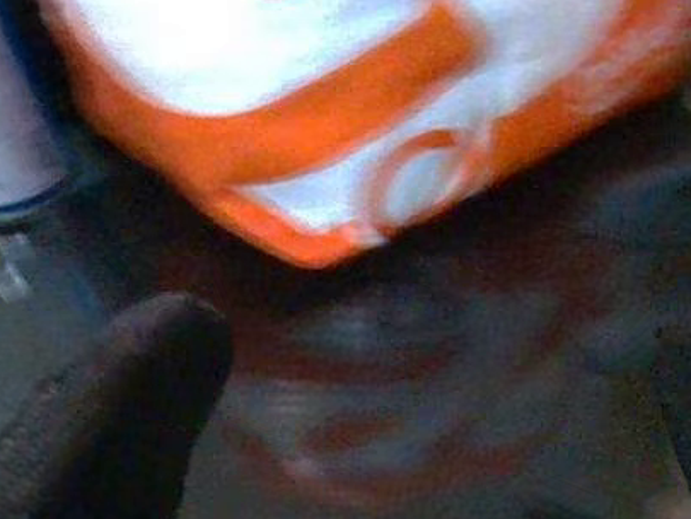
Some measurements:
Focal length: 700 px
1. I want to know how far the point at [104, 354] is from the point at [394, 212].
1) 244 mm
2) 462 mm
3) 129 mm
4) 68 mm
1
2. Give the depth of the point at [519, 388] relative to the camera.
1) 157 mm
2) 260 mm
2
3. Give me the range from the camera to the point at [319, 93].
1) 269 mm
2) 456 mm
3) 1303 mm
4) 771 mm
1
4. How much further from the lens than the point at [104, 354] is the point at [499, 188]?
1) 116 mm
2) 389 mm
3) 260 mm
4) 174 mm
3
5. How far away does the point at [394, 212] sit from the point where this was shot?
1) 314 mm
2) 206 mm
1
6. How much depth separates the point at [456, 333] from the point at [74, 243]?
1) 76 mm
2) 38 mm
1
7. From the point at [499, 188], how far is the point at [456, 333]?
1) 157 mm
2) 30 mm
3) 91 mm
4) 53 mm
3
